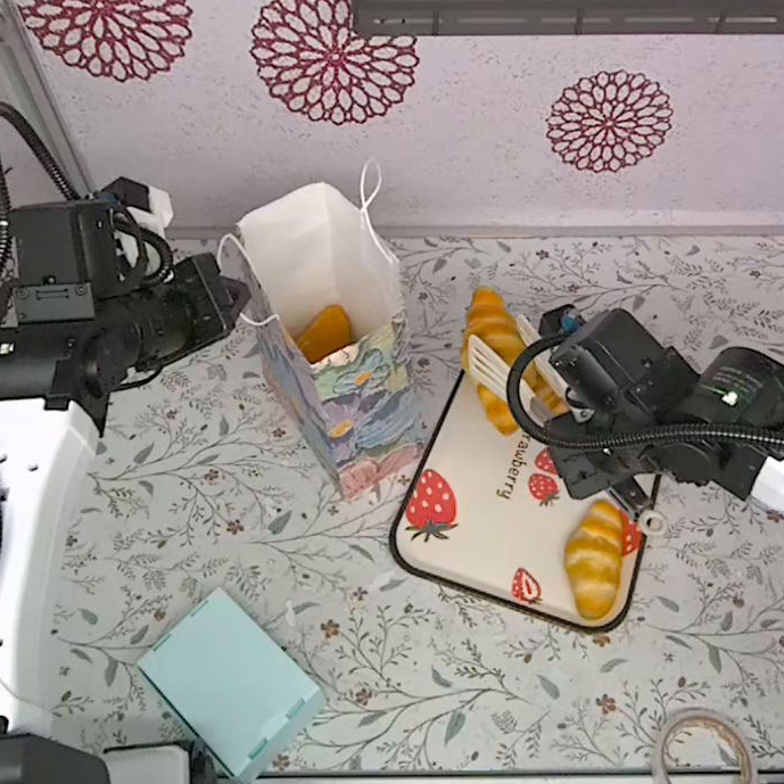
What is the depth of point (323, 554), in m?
0.93
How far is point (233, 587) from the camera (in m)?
0.91
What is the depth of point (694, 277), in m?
1.20
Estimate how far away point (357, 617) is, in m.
0.89
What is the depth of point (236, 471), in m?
1.00
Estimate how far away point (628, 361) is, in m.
0.56
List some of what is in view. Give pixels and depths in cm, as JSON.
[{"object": "floral paper bag", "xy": [320, 275], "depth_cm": 102.1}, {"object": "bread inside bag", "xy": [329, 328], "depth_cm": 104.2}, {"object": "striped croissant bread", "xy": [594, 550], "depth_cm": 89.0}]
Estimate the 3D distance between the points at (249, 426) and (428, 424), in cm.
22.0
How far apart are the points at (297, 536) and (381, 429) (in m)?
0.17
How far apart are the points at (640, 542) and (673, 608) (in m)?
0.07
